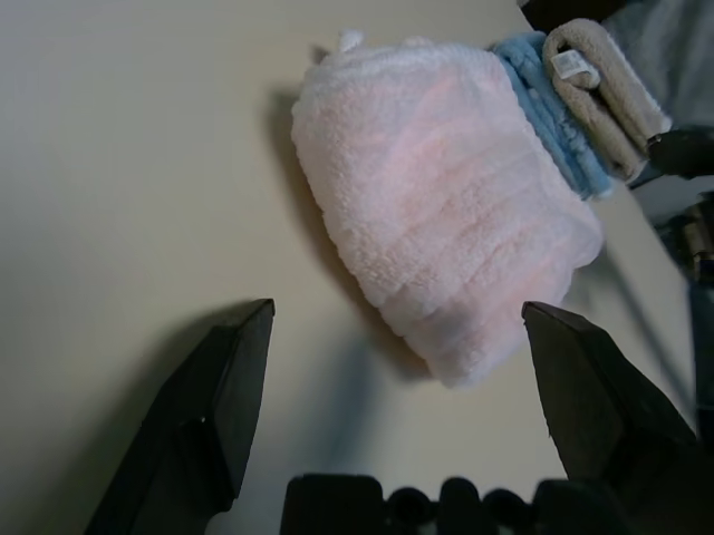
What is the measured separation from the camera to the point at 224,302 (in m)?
0.128

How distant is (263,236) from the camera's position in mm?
146

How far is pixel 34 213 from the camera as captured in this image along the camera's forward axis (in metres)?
0.103

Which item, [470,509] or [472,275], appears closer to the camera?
[470,509]

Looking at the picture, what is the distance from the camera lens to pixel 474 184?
17.8cm

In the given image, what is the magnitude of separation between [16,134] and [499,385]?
0.687 feet

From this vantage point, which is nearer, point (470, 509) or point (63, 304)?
point (470, 509)

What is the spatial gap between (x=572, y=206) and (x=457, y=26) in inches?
10.12

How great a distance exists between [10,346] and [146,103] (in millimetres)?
80

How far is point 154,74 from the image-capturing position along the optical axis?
0.141 m

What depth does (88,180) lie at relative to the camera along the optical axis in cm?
11.4

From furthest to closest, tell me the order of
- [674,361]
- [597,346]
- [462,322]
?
[674,361], [462,322], [597,346]

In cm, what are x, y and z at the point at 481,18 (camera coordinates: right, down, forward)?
(13.2, -26.9, 46.3)

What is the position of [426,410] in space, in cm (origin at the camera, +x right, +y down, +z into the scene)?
(2.7, 5.5, 17.4)

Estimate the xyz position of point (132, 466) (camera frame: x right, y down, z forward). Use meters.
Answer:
(-0.033, 0.028, 0.064)

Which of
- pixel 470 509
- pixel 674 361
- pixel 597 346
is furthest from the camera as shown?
pixel 674 361

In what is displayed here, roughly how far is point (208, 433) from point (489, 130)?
0.571ft

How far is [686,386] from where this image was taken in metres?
0.456

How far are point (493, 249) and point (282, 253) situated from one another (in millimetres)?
79

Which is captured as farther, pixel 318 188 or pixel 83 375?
pixel 318 188

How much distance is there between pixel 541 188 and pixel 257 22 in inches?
5.76

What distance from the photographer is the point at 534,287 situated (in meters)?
0.176

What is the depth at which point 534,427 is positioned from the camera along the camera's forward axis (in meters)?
0.226
